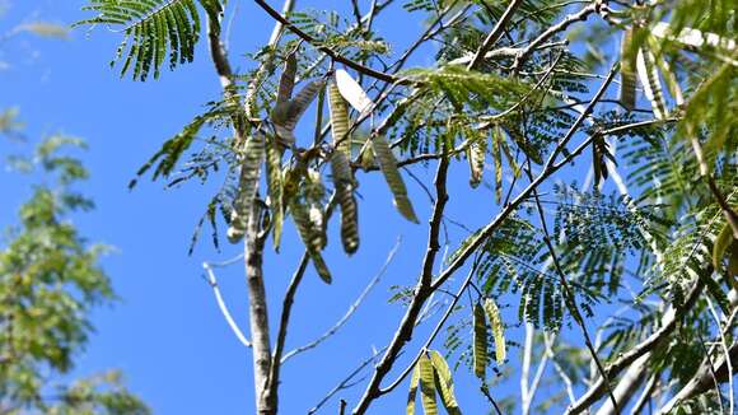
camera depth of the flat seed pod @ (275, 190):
202.5cm
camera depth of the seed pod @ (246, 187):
201.1cm
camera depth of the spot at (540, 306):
294.7cm
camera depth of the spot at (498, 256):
299.2cm
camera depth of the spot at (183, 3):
262.6cm
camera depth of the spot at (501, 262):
299.2cm
